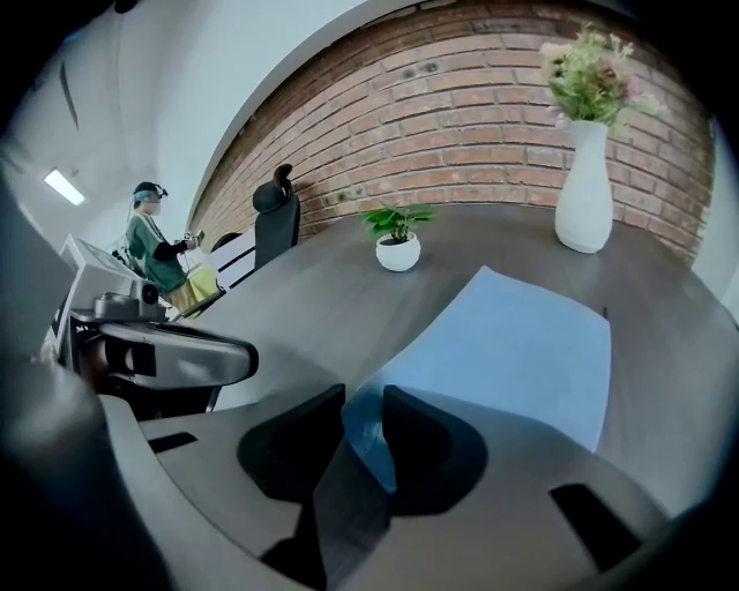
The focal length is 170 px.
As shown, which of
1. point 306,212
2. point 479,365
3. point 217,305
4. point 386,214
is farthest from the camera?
point 306,212

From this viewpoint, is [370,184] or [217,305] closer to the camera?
[217,305]

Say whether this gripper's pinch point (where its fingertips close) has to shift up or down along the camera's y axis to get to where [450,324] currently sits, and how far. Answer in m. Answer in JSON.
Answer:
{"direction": "up", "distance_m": 0.031}

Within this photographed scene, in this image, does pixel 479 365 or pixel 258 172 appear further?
pixel 258 172

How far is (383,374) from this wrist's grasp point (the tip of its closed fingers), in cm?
2.7

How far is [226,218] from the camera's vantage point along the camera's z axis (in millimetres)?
1226

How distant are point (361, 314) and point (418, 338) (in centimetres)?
7.2

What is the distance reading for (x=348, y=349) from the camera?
159mm

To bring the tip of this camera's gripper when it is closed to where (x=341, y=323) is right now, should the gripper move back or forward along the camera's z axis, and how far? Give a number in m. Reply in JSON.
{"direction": "forward", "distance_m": 0.082}

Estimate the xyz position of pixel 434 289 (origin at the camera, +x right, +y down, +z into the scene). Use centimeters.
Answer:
(7.6, -1.2, 19.3)

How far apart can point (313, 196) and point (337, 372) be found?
83.0 cm

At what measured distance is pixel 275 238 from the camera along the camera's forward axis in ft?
2.044

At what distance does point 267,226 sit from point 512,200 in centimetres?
93.1

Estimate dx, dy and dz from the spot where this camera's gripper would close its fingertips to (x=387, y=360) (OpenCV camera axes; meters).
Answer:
(0.022, -0.002, 0.032)

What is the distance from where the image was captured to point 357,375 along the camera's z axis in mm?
134

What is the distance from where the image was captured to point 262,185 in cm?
63.7

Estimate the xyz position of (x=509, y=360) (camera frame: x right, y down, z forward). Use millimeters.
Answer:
(100, 44, 100)

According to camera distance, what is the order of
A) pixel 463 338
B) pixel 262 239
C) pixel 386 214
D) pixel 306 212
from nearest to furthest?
pixel 463 338 → pixel 386 214 → pixel 262 239 → pixel 306 212

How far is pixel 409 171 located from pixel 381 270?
0.458 meters

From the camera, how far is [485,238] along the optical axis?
10.20 inches

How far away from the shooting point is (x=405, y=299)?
0.632 ft

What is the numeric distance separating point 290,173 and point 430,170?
0.648 metres

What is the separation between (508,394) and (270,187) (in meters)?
0.864

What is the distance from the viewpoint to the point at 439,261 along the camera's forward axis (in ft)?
0.780

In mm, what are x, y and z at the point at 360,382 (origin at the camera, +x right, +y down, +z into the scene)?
(-6, 66, 129)

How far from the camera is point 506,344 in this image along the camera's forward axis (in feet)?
0.361

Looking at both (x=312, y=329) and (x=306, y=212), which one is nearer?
(x=312, y=329)
